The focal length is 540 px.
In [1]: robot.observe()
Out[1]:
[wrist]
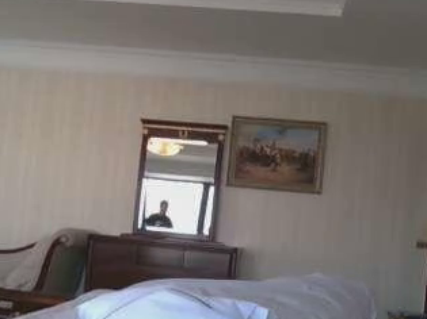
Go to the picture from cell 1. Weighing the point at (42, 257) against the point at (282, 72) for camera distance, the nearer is the point at (42, 257).
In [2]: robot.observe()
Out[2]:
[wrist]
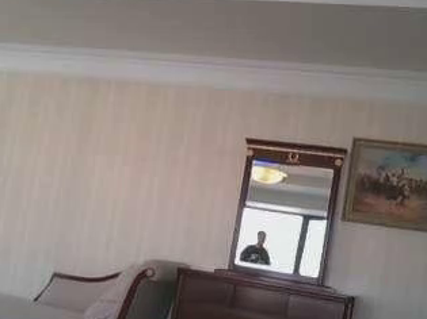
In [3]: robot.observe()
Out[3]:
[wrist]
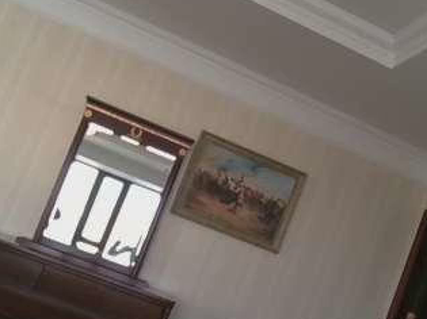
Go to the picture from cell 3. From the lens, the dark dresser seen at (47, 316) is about 294 cm away.
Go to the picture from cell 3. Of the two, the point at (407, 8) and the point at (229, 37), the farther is the point at (229, 37).
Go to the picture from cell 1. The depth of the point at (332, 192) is 446 cm.
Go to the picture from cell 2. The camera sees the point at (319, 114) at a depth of 398 cm.
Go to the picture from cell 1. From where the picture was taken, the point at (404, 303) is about 422 cm away.
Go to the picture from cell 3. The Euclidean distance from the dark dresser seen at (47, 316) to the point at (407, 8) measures 247 cm.
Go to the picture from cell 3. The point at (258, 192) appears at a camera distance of 372 cm.
